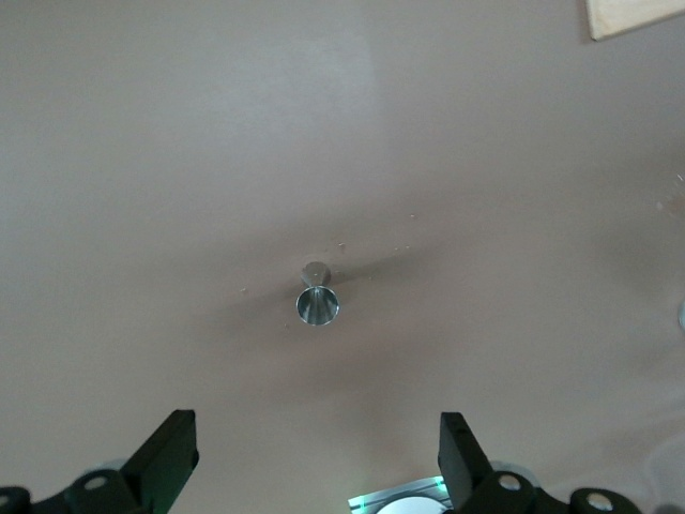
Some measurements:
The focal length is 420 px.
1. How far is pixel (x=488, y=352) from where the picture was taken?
63.7 cm
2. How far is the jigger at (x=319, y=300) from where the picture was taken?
47.5 cm
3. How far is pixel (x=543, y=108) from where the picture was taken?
54.3 cm
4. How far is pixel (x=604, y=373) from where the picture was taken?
67.0 cm
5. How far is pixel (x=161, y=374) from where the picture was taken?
59.1 cm
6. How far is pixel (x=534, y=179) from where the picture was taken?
56.8 cm
